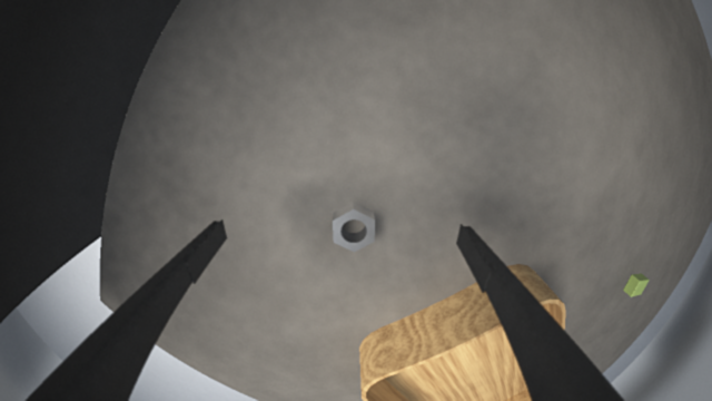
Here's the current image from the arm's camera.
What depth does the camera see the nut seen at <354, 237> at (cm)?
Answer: The depth is 17.2 cm.
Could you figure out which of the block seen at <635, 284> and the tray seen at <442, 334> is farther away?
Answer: Farther: the block
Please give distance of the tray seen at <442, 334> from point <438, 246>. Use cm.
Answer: It comes to 6.7 cm.
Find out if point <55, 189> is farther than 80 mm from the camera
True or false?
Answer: True
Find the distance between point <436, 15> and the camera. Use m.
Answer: It's 0.130 m away.
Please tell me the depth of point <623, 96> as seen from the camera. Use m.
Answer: 0.141 m, roughly.
